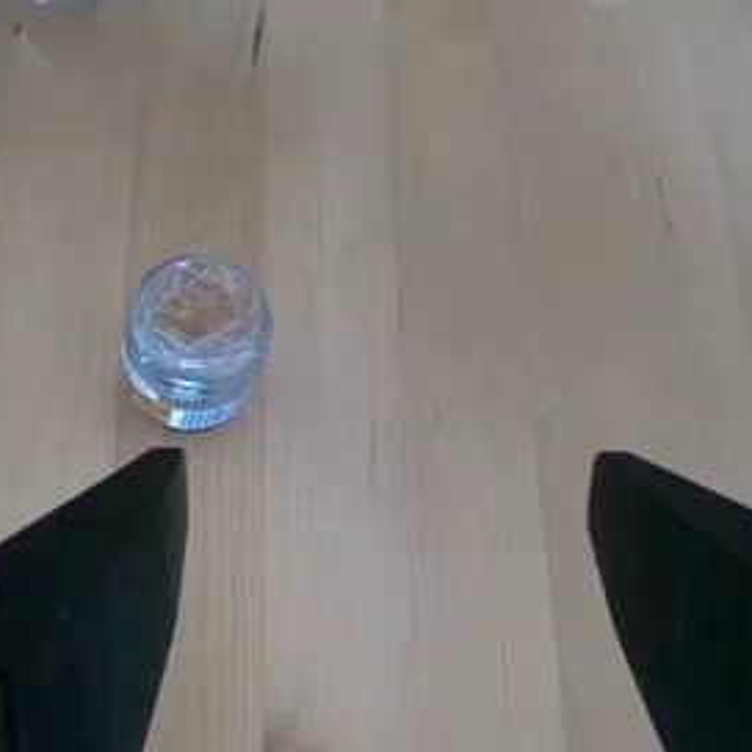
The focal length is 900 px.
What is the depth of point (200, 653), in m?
0.264
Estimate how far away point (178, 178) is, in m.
0.318
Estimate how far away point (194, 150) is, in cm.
32.3
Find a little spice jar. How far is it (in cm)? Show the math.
Pixel: (197, 311)
Opposite edges: (124, 332), (263, 355)
Apparent span = √((263 − 124)² + (355 − 332)²) = 141 px
Real span ≈ 3.8 cm
Distance = focal length × real span ÷ apparent span = 900 × 3.8 ÷ 141 = 24.3 cm
